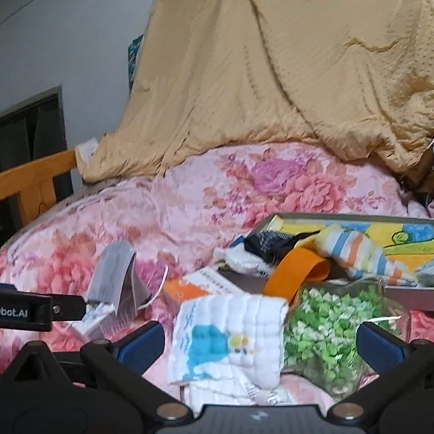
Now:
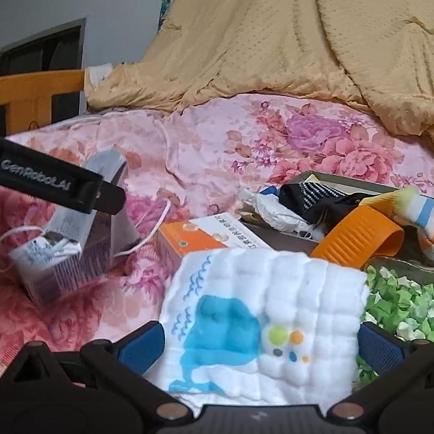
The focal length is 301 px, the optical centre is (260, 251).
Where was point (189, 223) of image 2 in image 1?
[182, 280]
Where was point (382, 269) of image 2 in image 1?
[312, 290]
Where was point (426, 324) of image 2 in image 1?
[337, 324]
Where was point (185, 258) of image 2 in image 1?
[182, 305]
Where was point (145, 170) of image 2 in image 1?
[144, 237]
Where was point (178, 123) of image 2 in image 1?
[163, 187]
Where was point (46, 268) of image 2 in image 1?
[94, 324]
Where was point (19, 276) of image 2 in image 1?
[76, 332]
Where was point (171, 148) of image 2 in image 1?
[161, 213]
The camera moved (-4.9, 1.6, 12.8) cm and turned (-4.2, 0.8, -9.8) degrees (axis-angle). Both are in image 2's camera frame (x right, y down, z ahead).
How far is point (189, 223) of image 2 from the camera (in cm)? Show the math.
In image 1: (182, 280)
Lens distortion: small
Without the rotation = (182, 280) rotated by (4.2, -0.8, 9.8) degrees = (176, 244)
Disparity in y = 244 - 223 = 21 px
Pixels from centre = 244 - 251 = -7 px
Depth = (focal length × move down - pixels from centre × move ahead) / disparity = (301 × 1.6 - (-7) × 12.8) / 21 = (481.6 - (-89.6)) / 21 = 571.2 / 21 = 27.2 cm
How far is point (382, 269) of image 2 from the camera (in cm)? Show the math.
In image 1: (312, 290)
Lens distortion: too large to triangulate
Depth ≈ 22.7 cm
